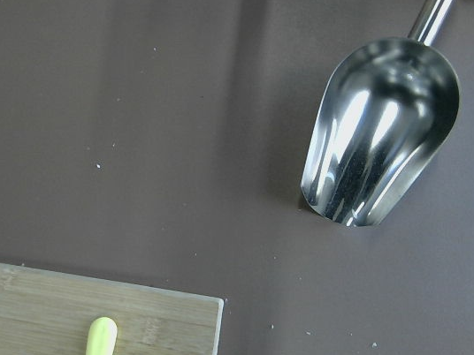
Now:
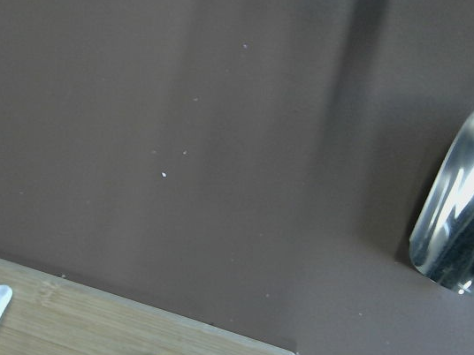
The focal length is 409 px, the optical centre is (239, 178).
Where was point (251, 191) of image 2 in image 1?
[172, 168]
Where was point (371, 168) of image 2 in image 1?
[269, 134]
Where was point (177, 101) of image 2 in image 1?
[102, 103]
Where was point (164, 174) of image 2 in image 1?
[98, 165]
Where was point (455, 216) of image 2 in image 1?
[338, 161]
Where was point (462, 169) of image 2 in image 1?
[334, 120]
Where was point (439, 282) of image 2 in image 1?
[334, 219]
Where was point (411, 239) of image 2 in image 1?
[303, 186]
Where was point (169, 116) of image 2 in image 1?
[97, 116]
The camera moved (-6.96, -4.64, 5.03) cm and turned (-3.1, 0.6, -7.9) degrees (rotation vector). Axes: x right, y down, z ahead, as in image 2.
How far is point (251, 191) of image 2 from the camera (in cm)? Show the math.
In image 1: (172, 168)
Lens distortion: small
Without the rotation = (172, 168) rotated by (3.1, -0.6, 7.9) degrees = (171, 136)
Shift in x = 171 - 251 = -80 px
Pixels from centre = 171 - 239 = -68 px
Depth = (focal length * move right - pixels from centre * move ahead) / shift = (409 * (-6.96) - (-68) * 5.03) / (-80) = (-2846.64 - (-342.04)) / (-80) = -2504.6 / (-80) = 31.3 cm
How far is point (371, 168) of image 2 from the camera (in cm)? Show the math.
In image 1: (269, 134)
Lens distortion: small
Without the rotation = (269, 134) rotated by (3.1, -0.6, 7.9) degrees = (272, 116)
Shift in x = 272 - 371 = -99 px
Pixels from centre = 272 - 239 = 33 px
Depth = (focal length * move right - pixels from centre * move ahead) / shift = (409 * (-6.96) - 33 * 5.03) / (-99) = (-2846.64 - 165.99) / (-99) = -3012.63 / (-99) = 30.4 cm
